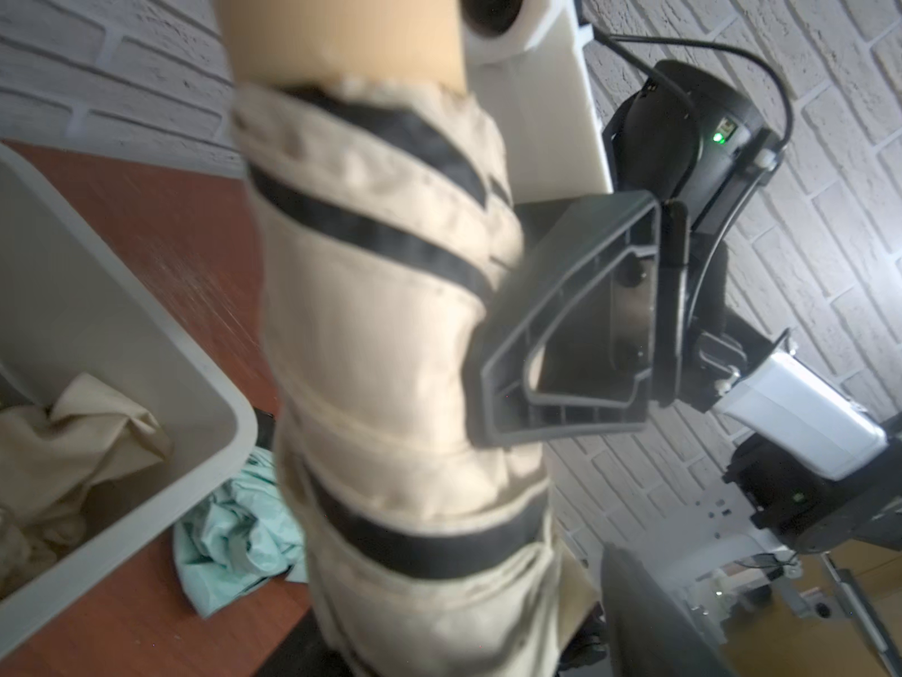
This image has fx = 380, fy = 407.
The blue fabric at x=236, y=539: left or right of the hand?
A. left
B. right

A

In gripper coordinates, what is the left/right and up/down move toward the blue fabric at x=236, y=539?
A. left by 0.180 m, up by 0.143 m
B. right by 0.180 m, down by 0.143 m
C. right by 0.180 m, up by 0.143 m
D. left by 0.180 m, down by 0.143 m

D

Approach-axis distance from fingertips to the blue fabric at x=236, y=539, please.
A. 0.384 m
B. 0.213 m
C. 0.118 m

C

